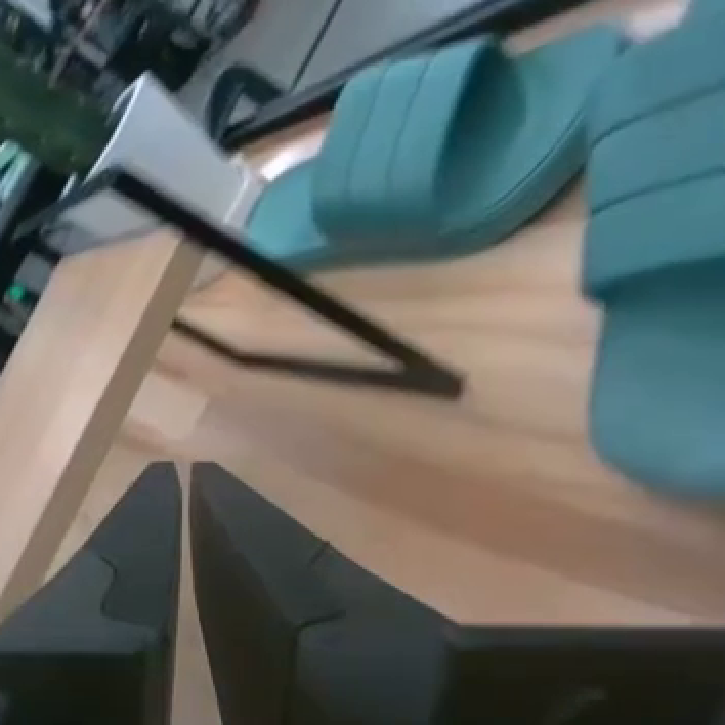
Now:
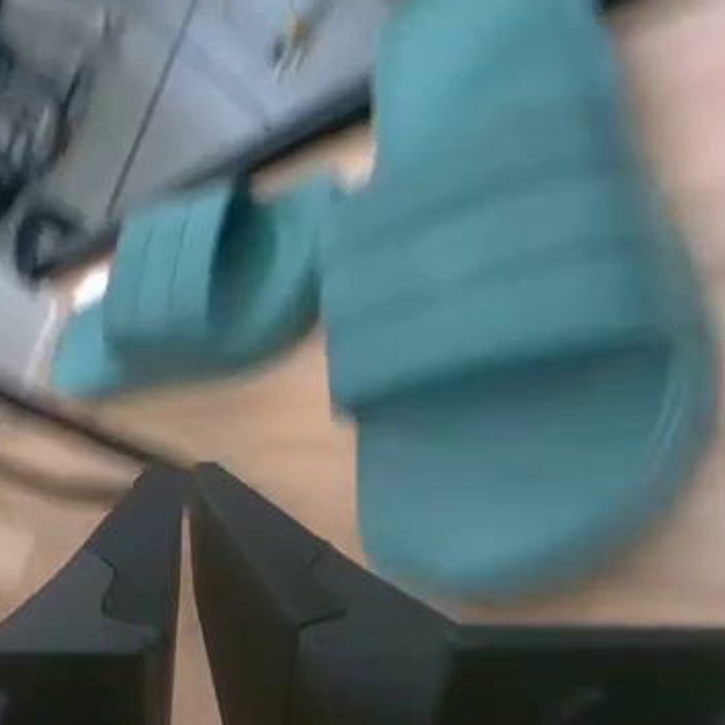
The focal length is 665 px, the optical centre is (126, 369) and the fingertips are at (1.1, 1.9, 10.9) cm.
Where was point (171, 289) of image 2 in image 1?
[393, 156]
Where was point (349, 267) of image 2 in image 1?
[633, 126]
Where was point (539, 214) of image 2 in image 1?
out of view
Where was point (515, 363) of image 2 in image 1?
out of view
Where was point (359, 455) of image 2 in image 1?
[602, 343]
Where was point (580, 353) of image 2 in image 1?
out of view
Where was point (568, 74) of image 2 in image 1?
out of view
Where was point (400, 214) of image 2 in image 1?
[712, 64]
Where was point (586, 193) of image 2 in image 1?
out of view
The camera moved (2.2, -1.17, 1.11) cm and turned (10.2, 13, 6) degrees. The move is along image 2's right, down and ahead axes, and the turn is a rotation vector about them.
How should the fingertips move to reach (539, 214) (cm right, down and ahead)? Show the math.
In image 1: out of view, so can't triangulate
Depth by eye ≈ 18.5 cm
Right of the camera = (x - centre x) * depth / focal length = (539 - 126) * 18.5 / 665 = 11.5 cm
Down from the camera = (y - centre y) * depth / focal length = (214 - 369) * 18.5 / 665 = -4.3 cm
From the fingertips = (right, down, depth) - fingertips = (11.5, -4.3, 18.5) - (1.1, 1.9, 10.9) = (10.4, -6.2, 7.6) cm
Between the fingers? no
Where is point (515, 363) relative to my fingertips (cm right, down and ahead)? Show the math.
In image 1: out of view, so can't triangulate
Depth by eye ≈ 18.1 cm
Right of the camera = (x - centre x) * depth / focal length = (515 - 126) * 18.1 / 665 = 10.6 cm
Down from the camera = (y - centre y) * depth / focal length = (363 - 369) * 18.1 / 665 = -0.2 cm
From the fingertips = (right, down, depth) - fingertips = (10.6, -0.2, 18.1) - (1.1, 1.9, 10.9) = (9.5, -2.1, 7.2) cm
Between the fingers? no
